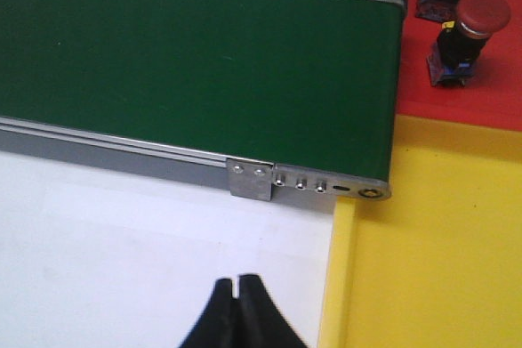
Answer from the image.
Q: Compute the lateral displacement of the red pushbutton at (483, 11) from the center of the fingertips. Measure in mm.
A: Right 176 mm.
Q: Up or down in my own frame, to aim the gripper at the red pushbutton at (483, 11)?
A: Up.
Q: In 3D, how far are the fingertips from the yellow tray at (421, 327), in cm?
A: 24 cm.
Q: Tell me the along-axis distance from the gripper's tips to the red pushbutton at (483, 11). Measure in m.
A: 0.24 m.
